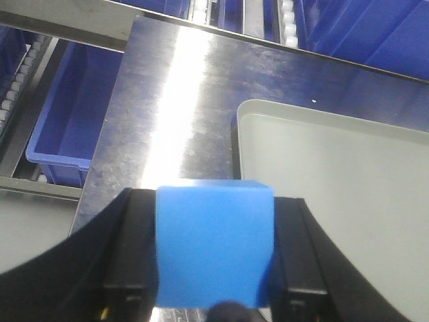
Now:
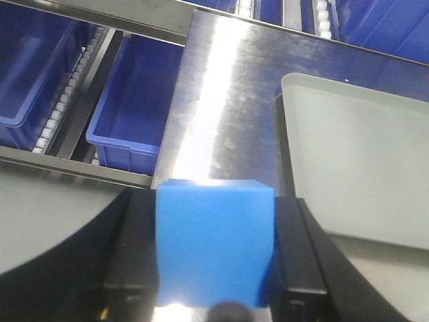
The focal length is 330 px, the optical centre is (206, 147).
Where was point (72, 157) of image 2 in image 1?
[14, 176]
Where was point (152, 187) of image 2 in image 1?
hidden
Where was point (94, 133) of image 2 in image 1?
[35, 151]
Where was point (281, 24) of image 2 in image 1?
[240, 31]
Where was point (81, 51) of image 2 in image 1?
[26, 49]
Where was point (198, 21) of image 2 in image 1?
[139, 30]
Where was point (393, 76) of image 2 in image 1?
[365, 92]
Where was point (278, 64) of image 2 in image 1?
[235, 85]
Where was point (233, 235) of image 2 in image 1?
moved
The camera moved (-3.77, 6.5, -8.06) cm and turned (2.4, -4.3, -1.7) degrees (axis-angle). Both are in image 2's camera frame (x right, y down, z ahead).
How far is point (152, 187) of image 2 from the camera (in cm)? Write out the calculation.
In image 1: hidden, so can't triangulate
Estimated depth ≈ 32.5 cm
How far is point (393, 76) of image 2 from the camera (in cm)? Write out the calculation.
In image 1: (365, 92)
Lens distortion: small
With the camera's turn undone = (365, 92) rotated by (-2.4, 4.3, 1.7) degrees = (397, 109)
Parallax in y = 109 − 76 = 33 px
Pixels from centre = 109 − 147 = -38 px
Depth = (focal length × move down − pixels from centre × move ahead) ÷ parallax = (330 × 6.5 − (-38) × (-8.06)) ÷ 33 = (2145 − 306.28) ÷ 33 = 1838.72 ÷ 33 = 55.7 cm
